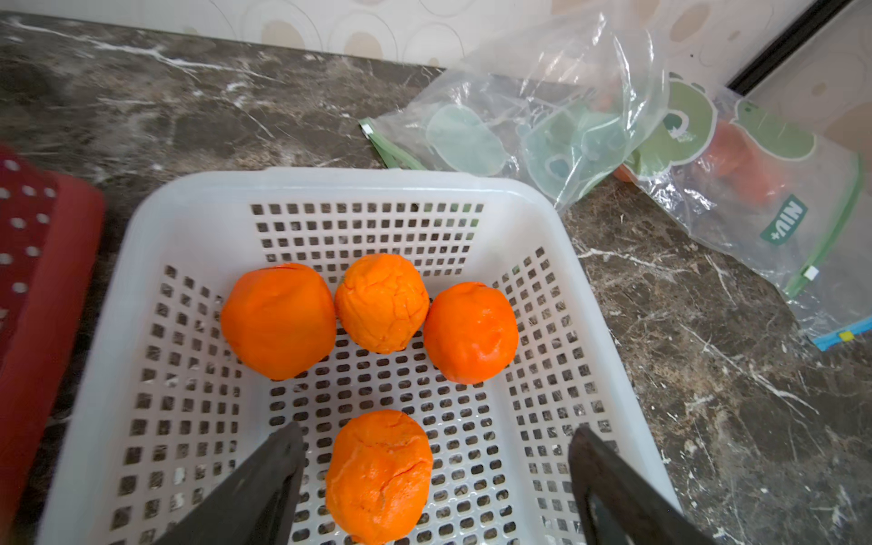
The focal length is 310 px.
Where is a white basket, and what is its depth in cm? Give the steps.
Pixel: (174, 413)
Endpoints: (90, 356), (617, 356)
Span in the image = 617 - 90 = 527 px
Physical span: about 26.5 cm
Depth = focal length * physical span / span in the image = 310 * 26.5 / 527 = 15.6 cm
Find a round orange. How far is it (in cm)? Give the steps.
Pixel: (470, 328)
Endpoints: (426, 350), (513, 315)
Span in the image = sqrt((513 - 426)^2 + (350 - 315)^2) = 94 px
Physical span: about 6.8 cm
Depth = focal length * physical span / span in the image = 310 * 6.8 / 94 = 22.4 cm
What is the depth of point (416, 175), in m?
0.217
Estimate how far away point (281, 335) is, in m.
0.183
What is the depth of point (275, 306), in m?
0.187
